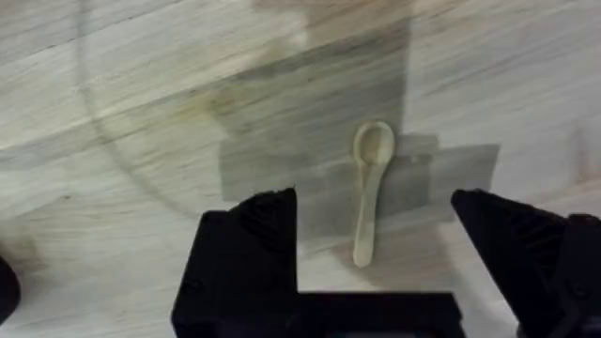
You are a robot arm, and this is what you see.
The distance between the lens and the spoon at column 369, row 191 is 0.23 m.
The spot at pixel column 68, row 141 appears at a camera distance of 0.22 m.
The distance separating the spot at pixel column 68, row 141 and the spoon at column 369, row 191 is roughly 0.20 m.
The range from the camera to the spot at pixel column 128, row 257 is 0.25 m.
The spot at pixel column 362, row 115 appears at a camera distance of 0.21 m.
The z-distance from the camera to the spot at pixel column 300, row 28 is 0.19 m.
The range from the camera to the spot at pixel column 141, row 91 is 0.21 m.
The spot at pixel column 190, row 234 lies at roughly 0.25 m from the camera.
